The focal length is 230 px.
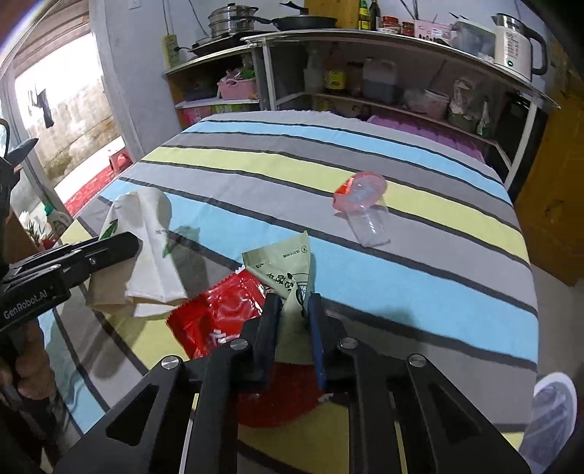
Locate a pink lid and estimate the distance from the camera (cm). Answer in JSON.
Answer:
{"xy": [368, 182], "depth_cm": 15.2}

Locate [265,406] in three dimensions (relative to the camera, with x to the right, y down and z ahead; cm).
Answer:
(-1.3, 8.3, 9.4)

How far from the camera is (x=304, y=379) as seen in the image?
0.333 ft

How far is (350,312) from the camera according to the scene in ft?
0.427

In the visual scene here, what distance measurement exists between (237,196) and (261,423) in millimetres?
190

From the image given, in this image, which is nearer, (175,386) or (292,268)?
(175,386)

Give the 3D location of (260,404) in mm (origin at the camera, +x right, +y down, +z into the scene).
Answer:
(-15, 82, 94)

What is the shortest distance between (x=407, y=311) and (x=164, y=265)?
151mm

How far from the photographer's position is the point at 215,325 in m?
0.125

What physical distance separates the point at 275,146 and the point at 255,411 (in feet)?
0.918

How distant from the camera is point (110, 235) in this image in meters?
0.124

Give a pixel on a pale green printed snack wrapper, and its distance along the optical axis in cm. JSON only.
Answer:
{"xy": [283, 264], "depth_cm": 13.2}

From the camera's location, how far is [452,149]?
25.6 centimetres

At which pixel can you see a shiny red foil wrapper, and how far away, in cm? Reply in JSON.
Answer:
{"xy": [215, 317], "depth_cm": 12.8}

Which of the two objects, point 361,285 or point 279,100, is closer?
point 361,285

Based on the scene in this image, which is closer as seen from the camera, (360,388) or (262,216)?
(360,388)

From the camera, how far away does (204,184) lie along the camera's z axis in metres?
0.234

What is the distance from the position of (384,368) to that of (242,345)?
5.2 cm

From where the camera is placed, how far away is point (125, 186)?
26.7 cm

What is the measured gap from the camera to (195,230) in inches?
7.39
